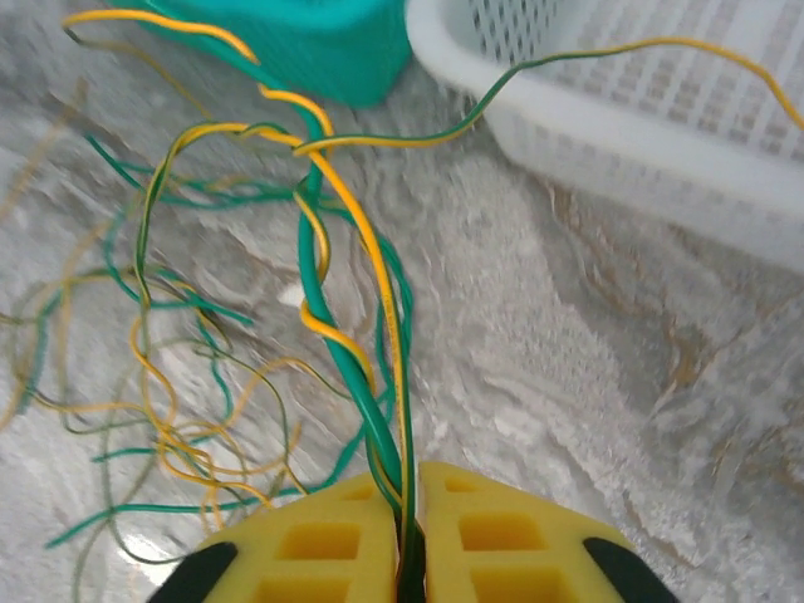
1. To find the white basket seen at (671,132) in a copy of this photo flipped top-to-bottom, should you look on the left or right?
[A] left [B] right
[B] right
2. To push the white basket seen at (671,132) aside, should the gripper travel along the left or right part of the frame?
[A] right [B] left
[A] right
